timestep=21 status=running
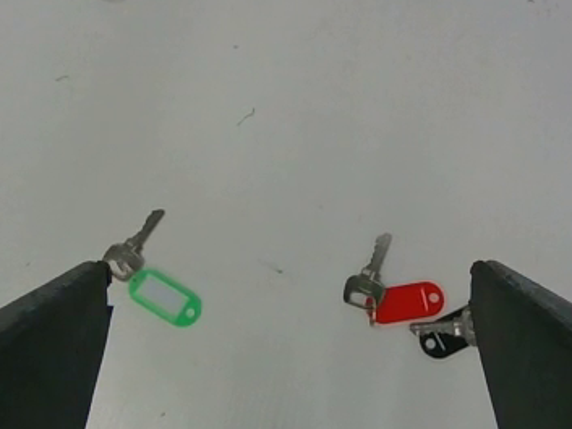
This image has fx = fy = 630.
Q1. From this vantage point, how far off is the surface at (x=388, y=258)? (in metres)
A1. 0.399

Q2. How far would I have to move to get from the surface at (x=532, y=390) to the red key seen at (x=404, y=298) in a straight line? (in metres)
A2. 0.277

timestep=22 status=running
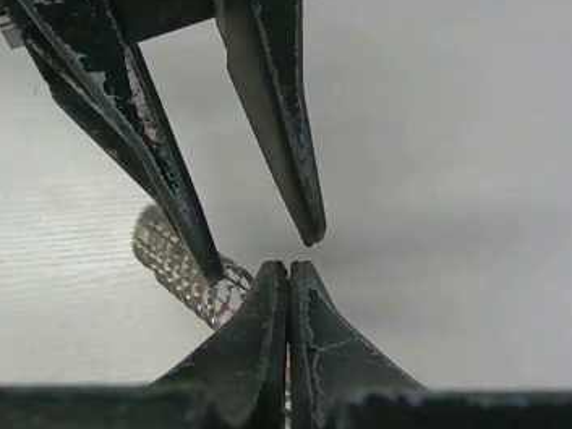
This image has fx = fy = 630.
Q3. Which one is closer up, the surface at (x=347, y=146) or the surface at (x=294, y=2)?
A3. surface at (x=294, y=2)

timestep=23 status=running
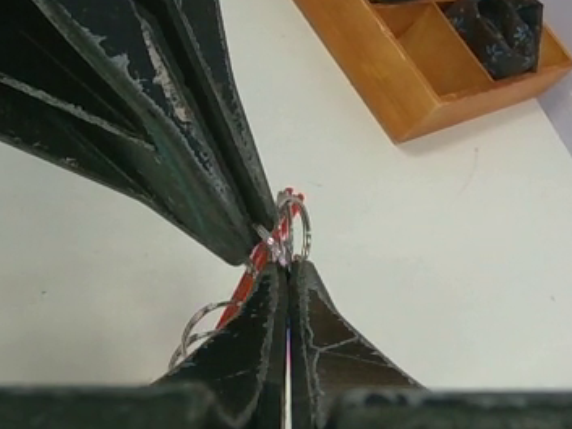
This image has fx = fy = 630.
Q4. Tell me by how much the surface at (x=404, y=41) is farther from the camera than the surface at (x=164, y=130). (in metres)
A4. 0.394

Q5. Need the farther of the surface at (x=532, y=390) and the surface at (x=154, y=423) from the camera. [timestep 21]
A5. surface at (x=154, y=423)

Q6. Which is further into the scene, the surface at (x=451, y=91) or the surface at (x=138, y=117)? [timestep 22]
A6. surface at (x=451, y=91)

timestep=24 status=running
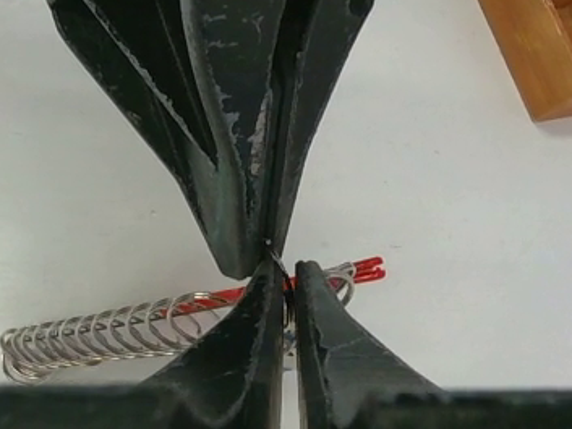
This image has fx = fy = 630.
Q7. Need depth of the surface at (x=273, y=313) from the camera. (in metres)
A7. 0.109

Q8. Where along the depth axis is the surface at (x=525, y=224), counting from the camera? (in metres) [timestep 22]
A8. 0.351

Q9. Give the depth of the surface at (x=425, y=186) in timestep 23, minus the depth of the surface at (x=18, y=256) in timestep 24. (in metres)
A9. 0.175

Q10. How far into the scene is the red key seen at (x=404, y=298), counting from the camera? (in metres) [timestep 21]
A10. 0.388

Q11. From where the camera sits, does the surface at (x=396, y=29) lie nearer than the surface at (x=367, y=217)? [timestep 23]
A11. no

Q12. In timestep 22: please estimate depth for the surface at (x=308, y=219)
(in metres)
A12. 0.159

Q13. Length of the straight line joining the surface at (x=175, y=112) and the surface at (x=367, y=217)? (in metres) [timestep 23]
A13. 0.284

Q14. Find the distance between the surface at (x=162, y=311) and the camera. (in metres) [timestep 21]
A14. 0.389

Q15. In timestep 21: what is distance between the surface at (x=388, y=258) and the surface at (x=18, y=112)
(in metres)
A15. 0.270

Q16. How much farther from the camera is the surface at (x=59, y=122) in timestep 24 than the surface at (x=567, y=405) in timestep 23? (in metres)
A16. 0.262

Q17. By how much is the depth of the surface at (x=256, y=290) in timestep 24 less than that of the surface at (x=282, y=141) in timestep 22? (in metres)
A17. 0.030

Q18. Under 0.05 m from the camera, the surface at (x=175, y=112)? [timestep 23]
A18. no

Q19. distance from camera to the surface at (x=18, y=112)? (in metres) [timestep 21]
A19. 0.437

